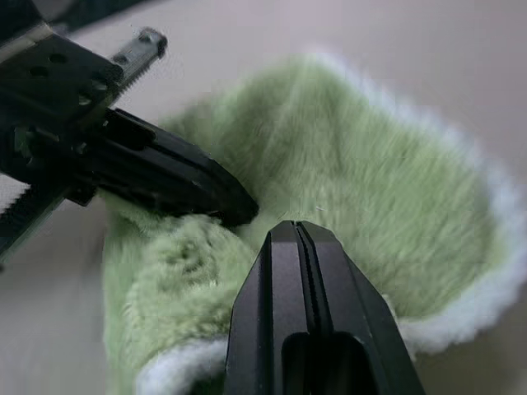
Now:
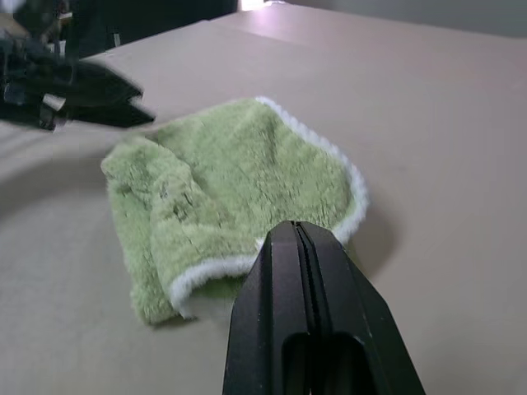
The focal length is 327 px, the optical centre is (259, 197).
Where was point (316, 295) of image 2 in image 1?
on the gripper
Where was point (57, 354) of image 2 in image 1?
out of view
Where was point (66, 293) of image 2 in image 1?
[53, 345]
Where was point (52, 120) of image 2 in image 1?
moved
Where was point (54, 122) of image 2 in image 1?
moved
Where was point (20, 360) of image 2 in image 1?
out of view
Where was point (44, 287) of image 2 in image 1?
[27, 332]
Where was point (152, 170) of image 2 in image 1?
moved
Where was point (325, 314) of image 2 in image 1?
on the gripper
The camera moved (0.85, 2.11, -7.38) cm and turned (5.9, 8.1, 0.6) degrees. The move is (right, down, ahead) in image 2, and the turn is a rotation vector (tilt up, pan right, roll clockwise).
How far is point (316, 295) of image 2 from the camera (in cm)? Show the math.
Match in image 1: it moves with the camera, so can't triangulate
Depth ≈ 6.5 cm
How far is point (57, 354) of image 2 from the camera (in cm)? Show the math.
Match in image 1: out of view, so can't triangulate
Depth ≈ 16.4 cm
